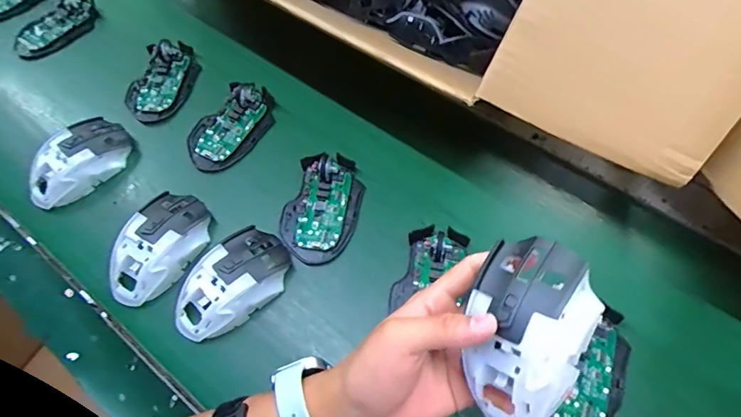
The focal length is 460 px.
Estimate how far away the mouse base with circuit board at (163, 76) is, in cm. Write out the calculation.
Edges: (181, 41), (143, 124)
True size ≈ 11.0 cm
Size in pixels = √((181 − 143)² + (124 − 41)²) = 91 px
Distance from the camera = focal length × true size ÷ size in pixels = 460 × 11.0 ÷ 91 = 55.6 cm
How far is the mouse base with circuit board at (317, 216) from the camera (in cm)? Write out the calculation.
Edges: (342, 155), (302, 262)
True size ≈ 11.4 cm
Size in pixels = √((342 − 302)² + (262 − 155)²) = 114 px
Distance from the camera = focal length × true size ÷ size in pixels = 460 × 11.4 ÷ 114 = 46.0 cm
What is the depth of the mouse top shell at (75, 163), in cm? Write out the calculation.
Edges: (30, 199), (127, 131)
True size ≈ 12.9 cm
Size in pixels = √((127 − 30)² + (199 − 131)²) = 118 px
Distance from the camera = focal length × true size ÷ size in pixels = 460 × 12.9 ÷ 118 = 50.3 cm
